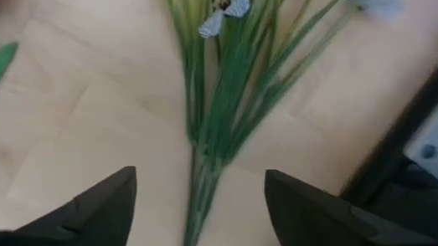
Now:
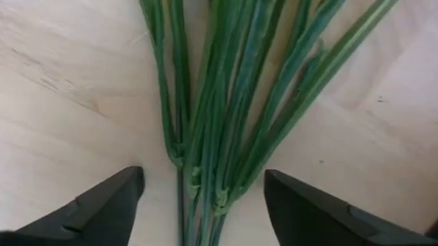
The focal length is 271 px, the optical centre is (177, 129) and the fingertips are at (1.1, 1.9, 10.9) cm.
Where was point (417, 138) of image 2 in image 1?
[330, 132]
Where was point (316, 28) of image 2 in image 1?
[274, 69]
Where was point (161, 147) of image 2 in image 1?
[183, 133]
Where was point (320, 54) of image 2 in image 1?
[276, 83]
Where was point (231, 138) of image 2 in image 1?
[225, 129]
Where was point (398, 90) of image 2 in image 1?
[319, 105]
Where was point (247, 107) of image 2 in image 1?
[235, 111]
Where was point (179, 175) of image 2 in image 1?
[193, 150]
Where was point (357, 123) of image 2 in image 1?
[296, 122]
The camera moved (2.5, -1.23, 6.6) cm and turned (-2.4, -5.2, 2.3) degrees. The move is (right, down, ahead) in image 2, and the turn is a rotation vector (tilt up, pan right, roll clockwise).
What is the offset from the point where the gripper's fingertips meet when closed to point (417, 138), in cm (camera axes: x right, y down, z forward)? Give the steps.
In image 1: (330, 132)
Lens distortion: small
Corrected for the turn = (330, 132) rotated by (2.4, 5.2, -2.3) degrees = (364, 113)
Shift in x = 364 - 417 = -53 px
Pixels from centre = 364 - 177 = 187 px
Depth = (focal length * move right - pixels from centre * move ahead) / shift = (271 * 2.5 - 187 * 6.6) / (-53) = (677.5 - 1234.2) / (-53) = -556.7 / (-53) = 10.5 cm
Right of the camera = (x - centre x) * depth / focal length = (417 - 177) * 10.5 / 271 = 9.3 cm
Down from the camera = (y - centre y) * depth / focal length = (138 - 129) * 10.5 / 271 = 0.3 cm
From the fingertips = (right, down, depth) - fingertips = (9.3, 0.3, 10.5) - (1.1, 1.9, 10.9) = (8.2, -1.6, -0.4) cm
Would the fingertips close on that exact spot? no
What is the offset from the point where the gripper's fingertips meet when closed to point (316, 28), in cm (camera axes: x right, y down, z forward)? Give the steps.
In image 1: (274, 69)
Lens distortion: small
Corrected for the turn = (274, 69) rotated by (2.4, 5.2, -2.3) degrees = (301, 50)
Shift in y = 50 - 28 = 22 px
Pixels from centre = 50 - 129 = -79 px
Depth = (focal length * move down - pixels from centre * move ahead) / shift = (271 * (-1.23) - (-79) * 6.6) / 22 = (-333.33 - (-521.4)) / 22 = 188.07 / 22 = 8.5 cm
Right of the camera = (x - centre x) * depth / focal length = (316 - 177) * 8.5 / 271 = 4.4 cm
Down from the camera = (y - centre y) * depth / focal length = (28 - 129) * 8.5 / 271 = -3.2 cm
From the fingertips = (right, down, depth) - fingertips = (4.4, -3.2, 8.5) - (1.1, 1.9, 10.9) = (3.3, -5.1, -2.4) cm
Would the fingertips close on that exact spot? no
